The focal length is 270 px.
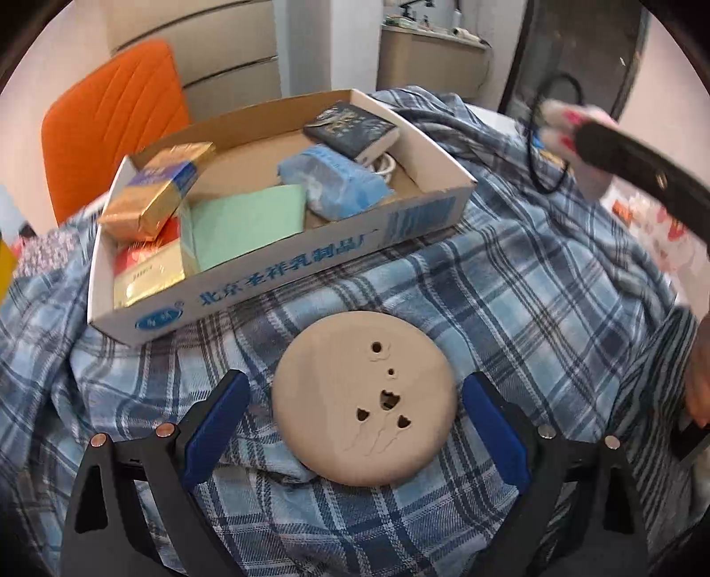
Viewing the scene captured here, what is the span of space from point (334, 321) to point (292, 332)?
0.91 inches

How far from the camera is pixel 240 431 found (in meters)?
0.107

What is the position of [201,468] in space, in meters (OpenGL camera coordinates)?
(-0.046, -0.052, -0.061)

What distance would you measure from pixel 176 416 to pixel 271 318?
7.5 centimetres

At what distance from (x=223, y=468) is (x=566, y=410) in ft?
0.621

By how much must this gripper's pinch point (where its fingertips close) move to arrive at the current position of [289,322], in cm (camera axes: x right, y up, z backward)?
(-3.1, 2.2, -0.2)

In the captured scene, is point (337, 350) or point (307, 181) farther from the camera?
point (307, 181)

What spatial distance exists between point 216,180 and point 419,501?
260 mm

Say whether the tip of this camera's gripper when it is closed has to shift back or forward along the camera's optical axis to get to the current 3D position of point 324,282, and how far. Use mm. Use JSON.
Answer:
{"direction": "forward", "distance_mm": 22}

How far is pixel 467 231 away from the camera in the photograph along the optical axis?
175 mm

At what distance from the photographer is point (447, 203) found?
15.0 cm

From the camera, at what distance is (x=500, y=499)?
3.64 inches

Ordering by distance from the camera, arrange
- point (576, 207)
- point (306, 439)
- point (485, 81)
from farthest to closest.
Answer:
1. point (485, 81)
2. point (576, 207)
3. point (306, 439)

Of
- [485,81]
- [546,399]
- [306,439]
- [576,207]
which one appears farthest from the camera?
[485,81]

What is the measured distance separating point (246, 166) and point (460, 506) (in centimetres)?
27.9

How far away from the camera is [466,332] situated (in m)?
0.140

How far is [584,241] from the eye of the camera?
17.3 cm

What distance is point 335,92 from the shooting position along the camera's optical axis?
21.8cm

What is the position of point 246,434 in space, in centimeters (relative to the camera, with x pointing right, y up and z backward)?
(-4.9, -6.3, -10.7)

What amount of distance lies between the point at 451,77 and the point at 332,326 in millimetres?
1659

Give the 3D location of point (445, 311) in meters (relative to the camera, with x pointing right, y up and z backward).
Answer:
(0.051, -0.009, -0.146)

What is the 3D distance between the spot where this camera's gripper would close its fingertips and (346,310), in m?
0.029

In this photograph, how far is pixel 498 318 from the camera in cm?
14.6

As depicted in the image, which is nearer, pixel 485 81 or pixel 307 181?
pixel 307 181

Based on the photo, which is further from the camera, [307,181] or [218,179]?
[218,179]

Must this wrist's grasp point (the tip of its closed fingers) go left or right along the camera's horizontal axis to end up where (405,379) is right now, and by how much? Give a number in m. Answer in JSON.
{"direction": "right", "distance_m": 0.022}

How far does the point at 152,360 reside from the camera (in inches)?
4.91
